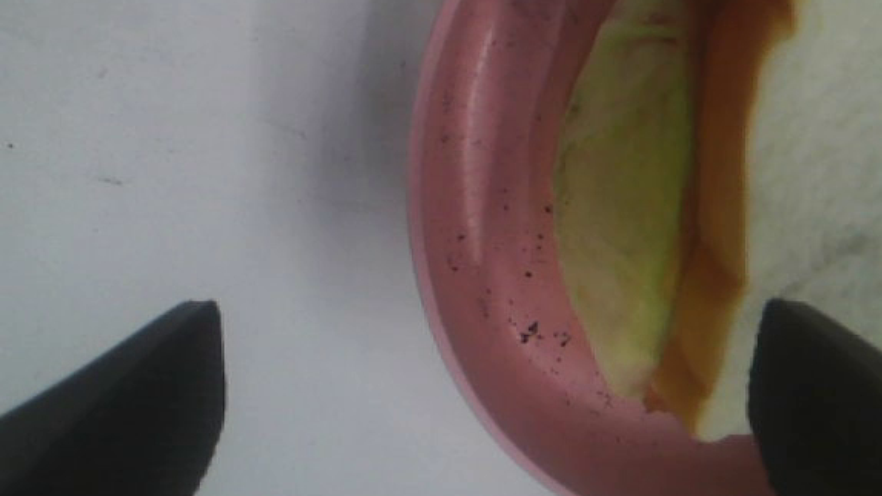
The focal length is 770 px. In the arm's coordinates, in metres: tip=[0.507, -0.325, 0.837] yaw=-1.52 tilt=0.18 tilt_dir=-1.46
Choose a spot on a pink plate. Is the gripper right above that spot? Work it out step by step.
Pink plate: pixel (469, 218)
Going straight down, the gripper lands at: (435, 190)
Error right in the image ≈ 0.009 m
Error up in the image ≈ -0.011 m
Image right, in the arm's axes = (cos(yaw), sin(yaw)) = (cos(-1.52), sin(-1.52)) = (0.051, -0.999)
Image up, in the arm's axes = (-sin(yaw), cos(yaw)) = (0.999, 0.051)
Move = error right × image right + error up × image up = 0.009 × (0.051, -0.999) + (-0.011) × (0.999, 0.051) = (-0.011, -0.010) m
Target = tip + move = (0.507, -0.325) + (-0.011, -0.010) = (0.496, -0.335) m
Distance to move = √((-0.011)² + (-0.010)²) = 0.015 m
Lined up (within 0.02 m)? 0.015 < 0.02, so yes
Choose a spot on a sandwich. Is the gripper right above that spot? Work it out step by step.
Sandwich: pixel (876, 126)
Going straight down, the gripper lands at: (435, 190)
Error right in the image ≈ 0.089 m
Error up in the image ≈ 0.022 m
Image right, in the arm's axes = (cos(yaw), sin(yaw)) = (cos(-1.52), sin(-1.52)) = (0.051, -0.999)
Image up, in the arm's axes = (-sin(yaw), cos(yaw)) = (0.999, 0.051)
Move = error right × image right + error up × image up = 0.089 × (0.051, -0.999) + 0.022 × (0.999, 0.051) = (0.027, -0.088) m
Target = tip + move = (0.507, -0.325) + (0.027, -0.088) = (0.534, -0.413) m
Distance to move = √(0.027² + (-0.088)²) = 0.092 m
Lined up (within 0.02 m)? 0.092 ≥ 0.02, so no
